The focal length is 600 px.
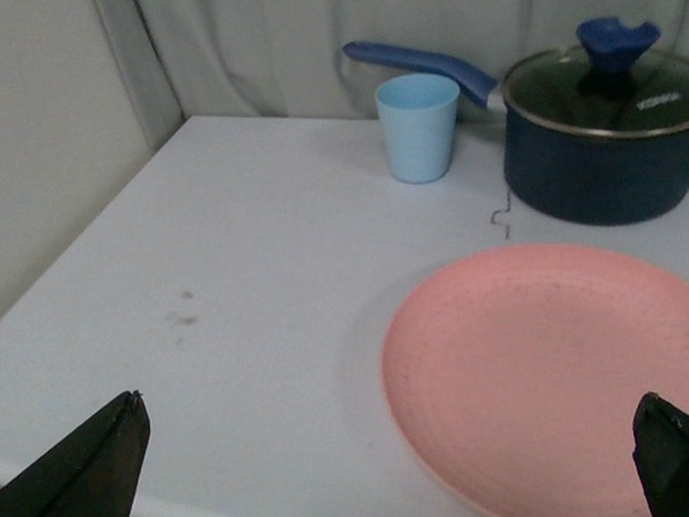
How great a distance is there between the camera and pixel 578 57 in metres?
0.55

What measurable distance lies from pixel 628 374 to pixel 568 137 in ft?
0.61

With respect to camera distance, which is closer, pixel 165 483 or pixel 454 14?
pixel 165 483

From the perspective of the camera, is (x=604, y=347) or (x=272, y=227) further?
(x=272, y=227)

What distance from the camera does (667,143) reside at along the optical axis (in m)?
0.46

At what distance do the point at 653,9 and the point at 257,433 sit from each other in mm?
488

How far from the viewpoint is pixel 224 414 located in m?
0.41

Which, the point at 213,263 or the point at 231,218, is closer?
the point at 213,263

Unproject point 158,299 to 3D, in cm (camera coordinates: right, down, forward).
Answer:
(-15.9, 3.5, 50.6)

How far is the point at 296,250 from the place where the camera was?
0.54m

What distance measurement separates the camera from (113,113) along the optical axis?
0.64 metres

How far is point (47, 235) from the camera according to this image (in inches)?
22.50

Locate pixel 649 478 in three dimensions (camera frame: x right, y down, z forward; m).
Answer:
(0.049, 0.035, 0.096)

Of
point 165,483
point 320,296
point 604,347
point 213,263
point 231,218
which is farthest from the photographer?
point 231,218

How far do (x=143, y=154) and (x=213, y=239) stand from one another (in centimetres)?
20.2

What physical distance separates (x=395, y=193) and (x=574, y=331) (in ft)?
0.74

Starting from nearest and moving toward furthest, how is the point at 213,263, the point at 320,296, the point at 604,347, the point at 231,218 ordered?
the point at 604,347
the point at 320,296
the point at 213,263
the point at 231,218

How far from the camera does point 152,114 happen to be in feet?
2.28

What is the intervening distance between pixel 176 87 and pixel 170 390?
1.396 ft

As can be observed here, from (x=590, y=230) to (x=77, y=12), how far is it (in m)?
0.52

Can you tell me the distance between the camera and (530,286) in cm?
47.0

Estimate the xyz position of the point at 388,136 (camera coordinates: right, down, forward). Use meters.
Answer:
(0.040, -0.115, 0.567)

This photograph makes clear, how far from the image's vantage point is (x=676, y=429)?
9.1 cm
